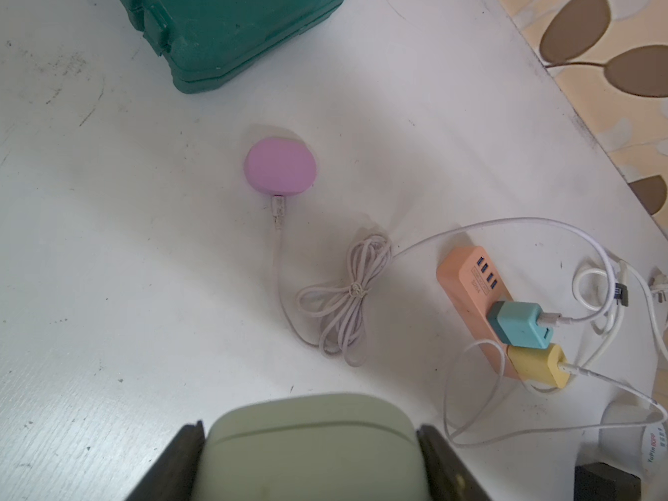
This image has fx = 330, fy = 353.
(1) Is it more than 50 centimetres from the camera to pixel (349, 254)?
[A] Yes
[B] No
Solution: B
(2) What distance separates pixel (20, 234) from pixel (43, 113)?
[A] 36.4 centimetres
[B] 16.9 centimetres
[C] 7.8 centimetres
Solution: C
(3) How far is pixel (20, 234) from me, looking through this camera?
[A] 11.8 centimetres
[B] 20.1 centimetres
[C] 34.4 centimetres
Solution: B
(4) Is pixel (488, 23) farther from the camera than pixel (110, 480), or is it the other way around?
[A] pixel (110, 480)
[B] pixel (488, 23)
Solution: B
